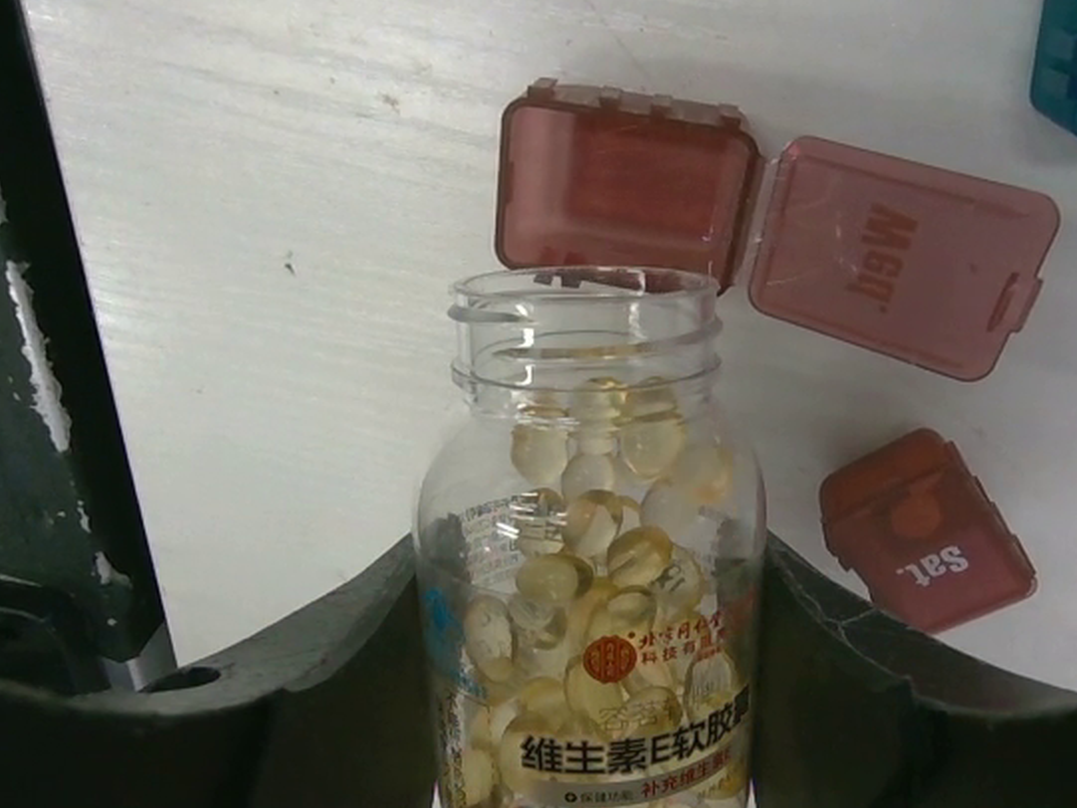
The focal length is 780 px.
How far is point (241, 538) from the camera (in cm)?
19.6
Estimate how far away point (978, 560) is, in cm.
14.7
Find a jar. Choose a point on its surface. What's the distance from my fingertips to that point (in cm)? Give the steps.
Where the fingertips would meet: at (595, 530), depth ≈ 14.9 cm
Jar: at (590, 514), depth ≈ 9.3 cm
Forward = object depth - fingertip depth = 9.3 - 14.9 = -5.6 cm
Right of the fingertips ≈ 0.0 cm
Down from the fingertips ≈ -0.8 cm
Distance = √(forward² + right² + down²) = √((-5.6)² + 0.0² + (-0.8)²) = 5.7 cm
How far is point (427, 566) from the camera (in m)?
0.10
